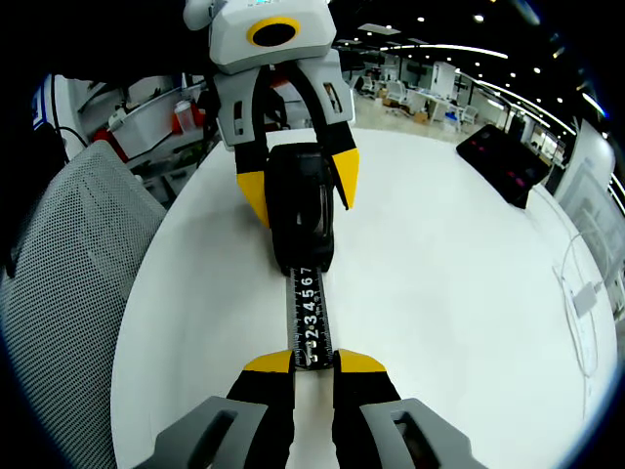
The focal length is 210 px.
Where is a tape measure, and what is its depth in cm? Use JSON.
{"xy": [307, 305], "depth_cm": 13.7}
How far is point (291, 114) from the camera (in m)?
0.868
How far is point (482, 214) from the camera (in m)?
0.227
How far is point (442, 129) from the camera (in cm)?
265.9
